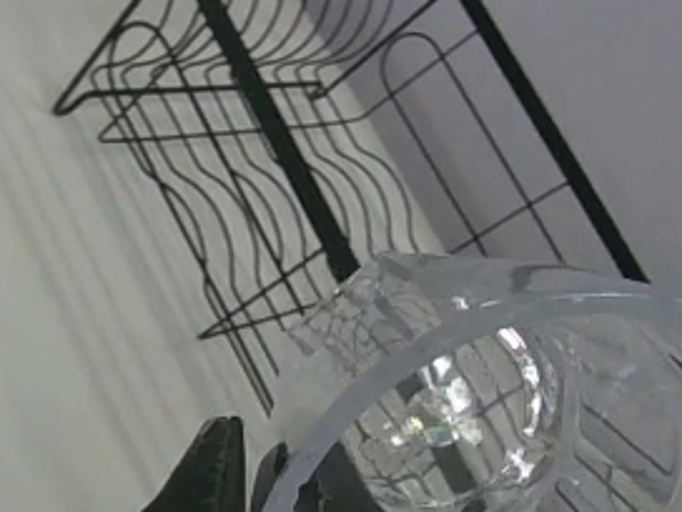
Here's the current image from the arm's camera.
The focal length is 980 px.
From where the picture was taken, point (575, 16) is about 819 mm away.
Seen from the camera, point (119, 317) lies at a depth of 549 mm.
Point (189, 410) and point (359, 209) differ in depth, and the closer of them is point (189, 410).
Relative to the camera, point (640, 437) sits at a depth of 157 mm.
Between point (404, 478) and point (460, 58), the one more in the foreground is point (404, 478).
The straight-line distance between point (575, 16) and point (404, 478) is 714 mm.
